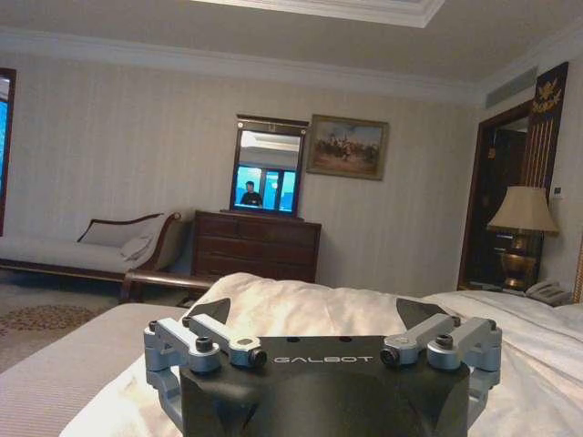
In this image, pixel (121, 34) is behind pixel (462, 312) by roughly 1.91m.
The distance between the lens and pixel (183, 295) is 3.30m.
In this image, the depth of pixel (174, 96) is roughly 3.70m.
